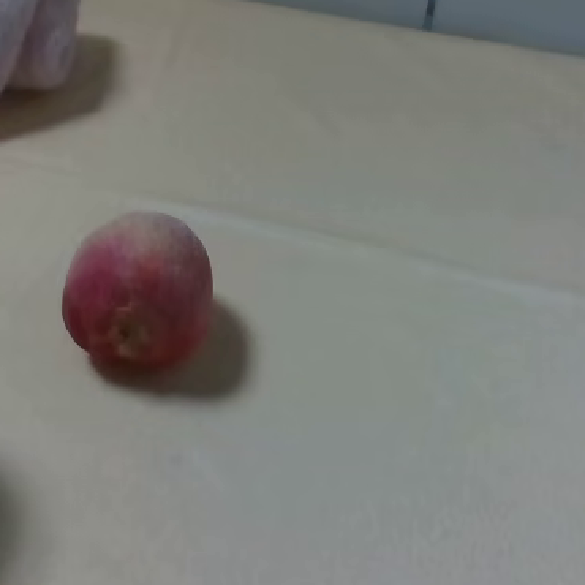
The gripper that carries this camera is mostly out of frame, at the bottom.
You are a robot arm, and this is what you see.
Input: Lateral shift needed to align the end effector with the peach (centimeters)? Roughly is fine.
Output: 8 centimetres to the left
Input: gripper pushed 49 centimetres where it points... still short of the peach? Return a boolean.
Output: false
